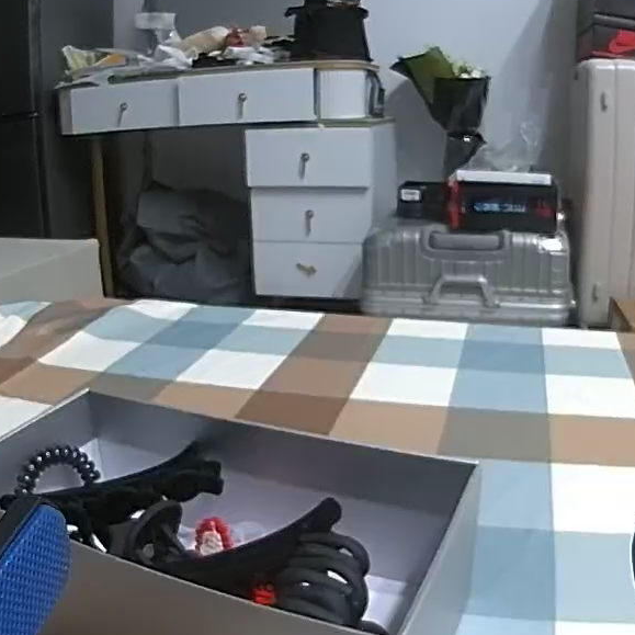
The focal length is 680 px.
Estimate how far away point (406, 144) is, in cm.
206.3
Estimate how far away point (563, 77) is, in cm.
195.1
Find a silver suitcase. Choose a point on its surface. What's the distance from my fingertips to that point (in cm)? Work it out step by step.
Where the fingertips would meet: at (360, 494), depth ~ 12.9 cm
Silver suitcase: at (423, 270), depth ~ 149.6 cm
Forward = object depth - fingertip depth = 149.6 - 12.9 = 136.7 cm
Right of the fingertips ~ 15.2 cm
Down from the fingertips ~ -11.9 cm
Straight-line distance = sqrt(forward**2 + right**2 + down**2) = sqrt(136.7**2 + 15.2**2 + (-11.9)**2) = 138.1 cm
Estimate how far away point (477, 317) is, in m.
1.480
